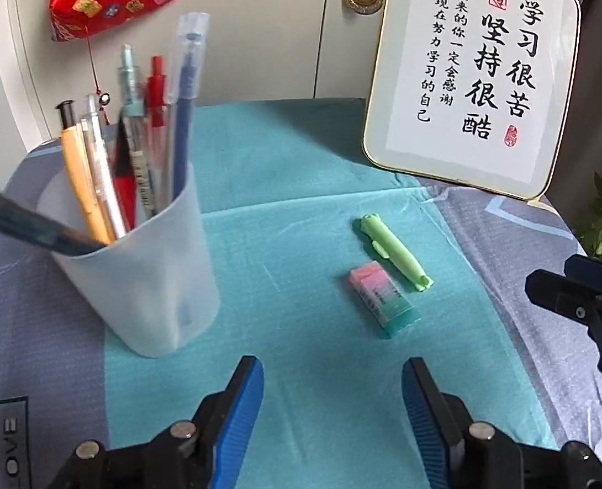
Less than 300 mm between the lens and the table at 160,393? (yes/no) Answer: yes
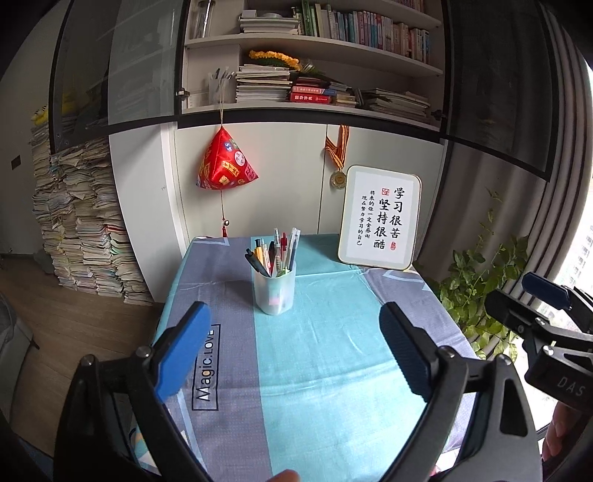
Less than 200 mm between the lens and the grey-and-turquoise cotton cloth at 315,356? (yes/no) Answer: no
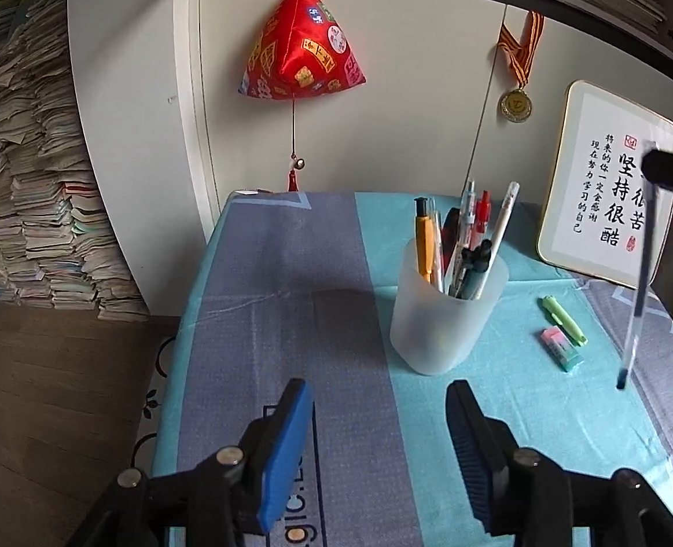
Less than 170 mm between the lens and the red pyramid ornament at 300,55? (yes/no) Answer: no
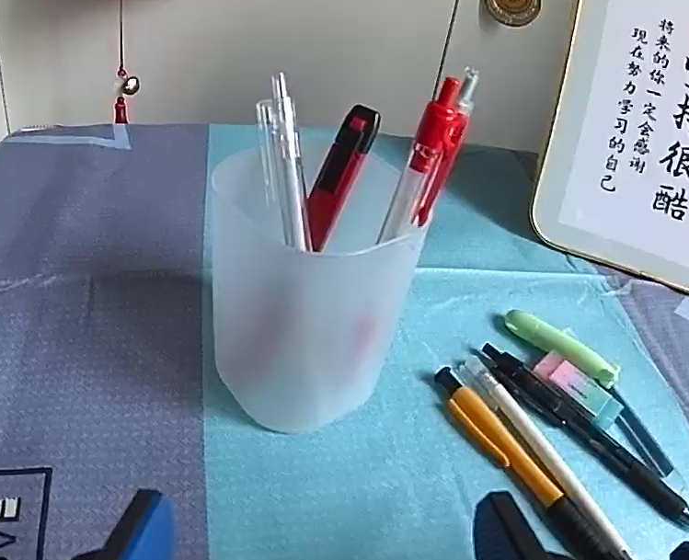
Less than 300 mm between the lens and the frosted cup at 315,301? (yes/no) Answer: yes
